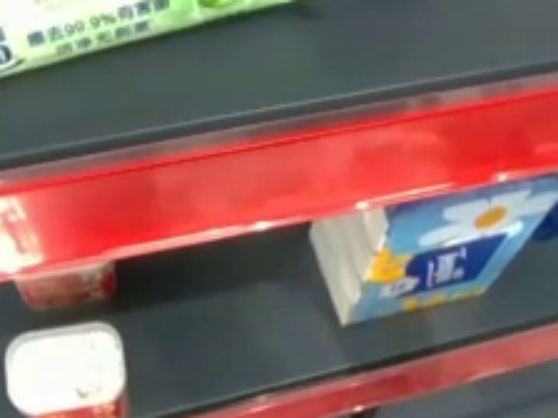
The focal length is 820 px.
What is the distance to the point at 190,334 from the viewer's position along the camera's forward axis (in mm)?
708

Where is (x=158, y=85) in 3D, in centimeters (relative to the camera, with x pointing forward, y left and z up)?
(31.3, 4.5, 4.7)

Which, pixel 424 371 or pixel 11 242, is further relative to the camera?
pixel 424 371

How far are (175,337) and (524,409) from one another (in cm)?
60.1

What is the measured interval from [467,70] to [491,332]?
451 mm

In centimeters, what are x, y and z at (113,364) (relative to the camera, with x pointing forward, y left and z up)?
(60.8, 12.2, -11.7)

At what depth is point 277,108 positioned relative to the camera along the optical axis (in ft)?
1.032

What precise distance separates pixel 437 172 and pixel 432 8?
0.223ft

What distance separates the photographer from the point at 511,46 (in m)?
0.340

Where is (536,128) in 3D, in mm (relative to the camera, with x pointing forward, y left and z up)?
(342, -106, 33)

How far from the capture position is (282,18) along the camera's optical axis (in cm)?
33.4

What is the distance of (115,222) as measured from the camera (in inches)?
12.16

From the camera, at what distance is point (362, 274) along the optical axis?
0.626 m

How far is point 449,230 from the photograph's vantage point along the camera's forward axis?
0.588 meters

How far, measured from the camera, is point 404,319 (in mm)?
732

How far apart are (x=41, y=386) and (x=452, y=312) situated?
0.362 m

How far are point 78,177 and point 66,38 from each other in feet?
0.163

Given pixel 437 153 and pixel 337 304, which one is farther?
pixel 337 304

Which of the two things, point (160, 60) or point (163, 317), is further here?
point (163, 317)

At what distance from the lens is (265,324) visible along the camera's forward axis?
2.356 feet
